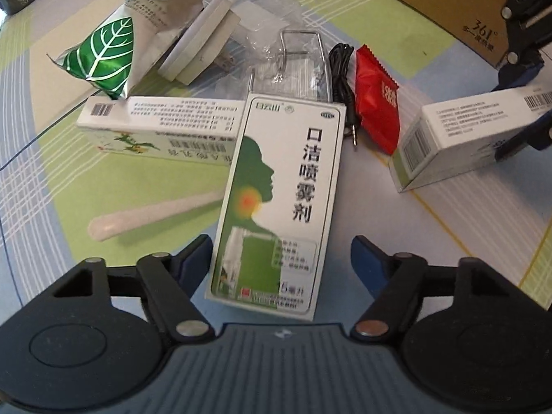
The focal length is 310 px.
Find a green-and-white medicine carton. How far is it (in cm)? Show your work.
Pixel: (273, 226)
Opposite edges: (225, 194), (331, 213)
Apparent size = sqrt((331 - 225)^2 + (213 - 194)^2) = 108 px
Actual size: about 5.3 cm
Depth = focal length * actual size / apparent size = 310 * 5.3 / 108 = 15.2 cm
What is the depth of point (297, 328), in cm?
6.1
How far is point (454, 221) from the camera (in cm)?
18.3
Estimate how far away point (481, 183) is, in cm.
19.3
